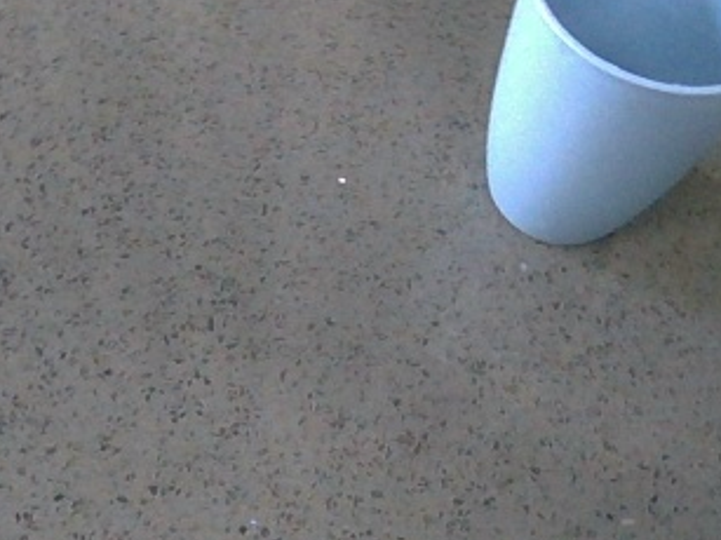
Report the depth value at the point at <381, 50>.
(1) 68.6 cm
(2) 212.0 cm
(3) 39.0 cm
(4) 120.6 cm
3
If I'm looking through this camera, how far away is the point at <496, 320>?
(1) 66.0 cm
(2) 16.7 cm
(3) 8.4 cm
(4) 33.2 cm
4
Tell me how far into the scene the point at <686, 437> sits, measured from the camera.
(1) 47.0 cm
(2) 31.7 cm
2
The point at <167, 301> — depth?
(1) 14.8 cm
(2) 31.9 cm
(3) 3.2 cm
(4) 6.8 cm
2
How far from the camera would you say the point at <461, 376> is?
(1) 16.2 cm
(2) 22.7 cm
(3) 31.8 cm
3
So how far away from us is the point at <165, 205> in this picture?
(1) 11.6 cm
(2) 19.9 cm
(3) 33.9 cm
3
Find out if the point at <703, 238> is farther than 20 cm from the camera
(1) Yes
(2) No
1
